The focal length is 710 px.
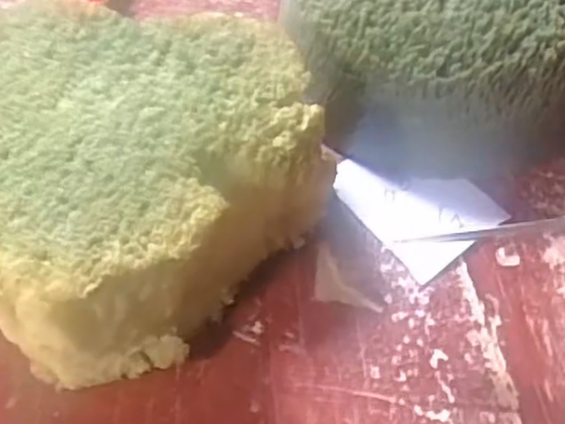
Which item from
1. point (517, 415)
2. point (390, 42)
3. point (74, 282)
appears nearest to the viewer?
point (74, 282)

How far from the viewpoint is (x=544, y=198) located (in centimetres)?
21.4

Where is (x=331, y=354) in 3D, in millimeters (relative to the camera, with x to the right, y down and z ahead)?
(13, 36, 182)

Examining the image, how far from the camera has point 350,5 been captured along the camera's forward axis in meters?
0.20

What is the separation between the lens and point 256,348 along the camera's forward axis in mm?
183

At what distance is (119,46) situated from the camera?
190 millimetres

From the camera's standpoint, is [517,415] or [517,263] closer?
[517,415]

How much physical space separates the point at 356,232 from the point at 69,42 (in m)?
0.10

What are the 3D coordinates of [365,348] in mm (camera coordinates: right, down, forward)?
(21, 35, 183)

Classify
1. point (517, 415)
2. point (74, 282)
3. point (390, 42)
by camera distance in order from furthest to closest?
1. point (390, 42)
2. point (517, 415)
3. point (74, 282)

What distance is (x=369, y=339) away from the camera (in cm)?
18.4

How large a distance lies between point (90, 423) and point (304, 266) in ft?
0.22

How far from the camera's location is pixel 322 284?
195 millimetres

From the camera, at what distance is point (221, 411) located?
17.3 centimetres

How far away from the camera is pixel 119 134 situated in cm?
17.0

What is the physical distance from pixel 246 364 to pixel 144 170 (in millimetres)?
56

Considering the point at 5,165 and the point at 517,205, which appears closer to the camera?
the point at 5,165

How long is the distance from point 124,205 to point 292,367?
6.0 cm

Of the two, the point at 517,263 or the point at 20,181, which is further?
the point at 517,263

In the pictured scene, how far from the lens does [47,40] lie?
0.626 feet

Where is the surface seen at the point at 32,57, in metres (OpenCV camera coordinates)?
(-0.066, -0.041, 0.186)

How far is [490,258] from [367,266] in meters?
0.04

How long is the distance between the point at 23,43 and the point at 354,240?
106mm
